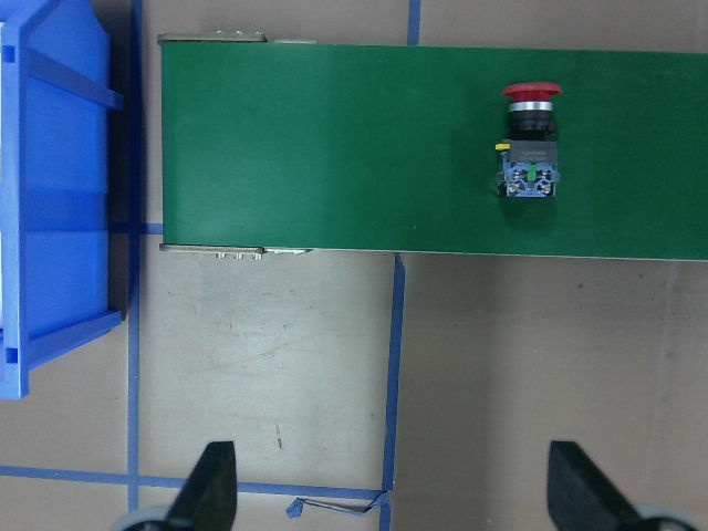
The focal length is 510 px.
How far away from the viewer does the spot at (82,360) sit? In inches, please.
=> Depth: 18.7 inches.
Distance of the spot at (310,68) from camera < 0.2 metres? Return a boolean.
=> false
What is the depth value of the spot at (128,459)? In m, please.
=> About 0.483 metres from the camera.
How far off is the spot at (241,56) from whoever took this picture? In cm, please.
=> Close to 37.7 centimetres.
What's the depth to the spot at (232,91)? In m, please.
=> Depth: 0.380 metres.
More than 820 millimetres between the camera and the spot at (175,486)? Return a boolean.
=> false
